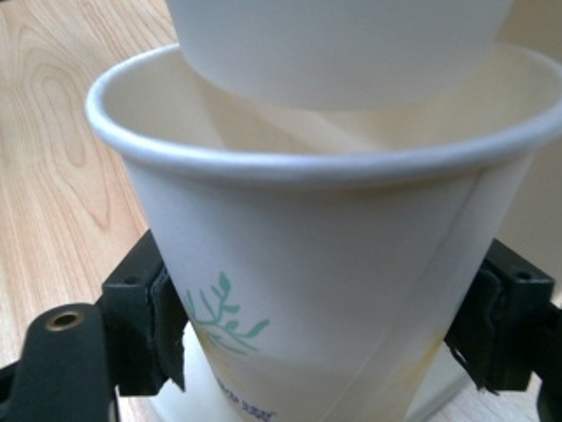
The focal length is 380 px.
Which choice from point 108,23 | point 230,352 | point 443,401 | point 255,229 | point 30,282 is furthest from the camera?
point 108,23

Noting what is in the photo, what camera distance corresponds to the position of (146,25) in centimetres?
29.5

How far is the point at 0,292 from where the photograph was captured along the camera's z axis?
0.14 metres

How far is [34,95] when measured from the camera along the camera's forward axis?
23.6cm

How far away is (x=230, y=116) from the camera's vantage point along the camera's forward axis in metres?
0.09

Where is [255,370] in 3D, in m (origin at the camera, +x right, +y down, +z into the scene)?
(-0.004, 0.028, 0.066)

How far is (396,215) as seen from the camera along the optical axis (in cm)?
4.3

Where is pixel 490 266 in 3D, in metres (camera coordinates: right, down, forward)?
(0.041, 0.011, 0.075)

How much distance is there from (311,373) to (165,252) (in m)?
0.03

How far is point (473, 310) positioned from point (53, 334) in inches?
3.06

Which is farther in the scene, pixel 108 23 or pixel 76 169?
pixel 108 23

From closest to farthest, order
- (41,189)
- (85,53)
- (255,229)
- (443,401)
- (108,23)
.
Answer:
1. (255,229)
2. (443,401)
3. (41,189)
4. (85,53)
5. (108,23)

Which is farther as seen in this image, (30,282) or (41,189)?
(41,189)

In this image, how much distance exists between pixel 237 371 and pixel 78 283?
105mm

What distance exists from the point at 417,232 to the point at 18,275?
16.2 centimetres

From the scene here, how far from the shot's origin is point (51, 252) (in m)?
0.16

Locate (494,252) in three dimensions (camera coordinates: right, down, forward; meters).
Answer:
(0.043, 0.008, 0.078)

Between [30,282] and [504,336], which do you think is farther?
[30,282]

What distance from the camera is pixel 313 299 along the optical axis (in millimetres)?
52

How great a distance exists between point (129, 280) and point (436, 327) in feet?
0.18

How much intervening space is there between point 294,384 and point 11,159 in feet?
0.66

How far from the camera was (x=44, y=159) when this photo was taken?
19.5cm

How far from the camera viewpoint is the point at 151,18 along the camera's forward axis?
0.995 ft
